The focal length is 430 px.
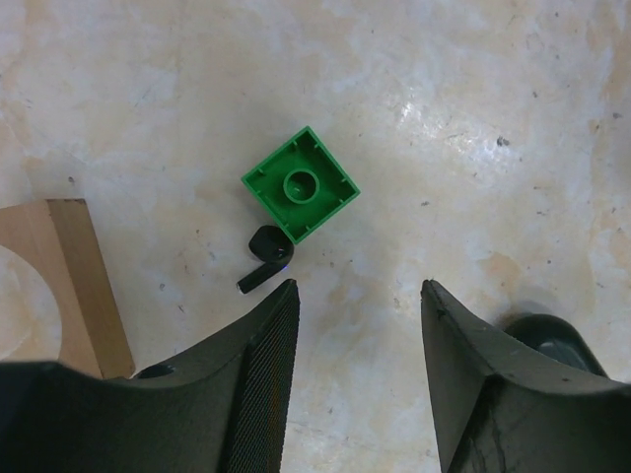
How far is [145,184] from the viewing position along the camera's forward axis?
0.181 meters

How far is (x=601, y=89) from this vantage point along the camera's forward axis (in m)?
0.178

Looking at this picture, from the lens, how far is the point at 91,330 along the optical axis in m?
0.165

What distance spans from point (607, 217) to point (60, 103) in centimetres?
24.0

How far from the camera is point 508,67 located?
0.177 metres

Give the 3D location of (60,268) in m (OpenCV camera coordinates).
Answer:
(-0.089, 0.011, 0.159)

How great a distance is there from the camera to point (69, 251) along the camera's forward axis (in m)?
0.163

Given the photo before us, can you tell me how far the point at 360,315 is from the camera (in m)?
0.187

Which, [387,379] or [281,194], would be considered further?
[387,379]

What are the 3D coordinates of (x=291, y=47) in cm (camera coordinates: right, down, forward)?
(-1.0, -7.7, 17.6)

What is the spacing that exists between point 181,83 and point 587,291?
0.661ft

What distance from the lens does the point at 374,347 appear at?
18.9 centimetres

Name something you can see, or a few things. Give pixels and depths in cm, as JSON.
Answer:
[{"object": "green brick", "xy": [300, 184], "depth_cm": 16.4}, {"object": "curved wooden block", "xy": [64, 276], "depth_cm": 16.0}, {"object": "black earbud", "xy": [266, 254], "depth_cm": 17.5}]

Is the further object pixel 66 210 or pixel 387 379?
pixel 387 379

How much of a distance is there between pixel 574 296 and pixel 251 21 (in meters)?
0.187

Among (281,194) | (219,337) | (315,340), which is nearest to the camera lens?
(219,337)

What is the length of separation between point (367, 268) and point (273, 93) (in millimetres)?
83

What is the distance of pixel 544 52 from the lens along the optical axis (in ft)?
0.580
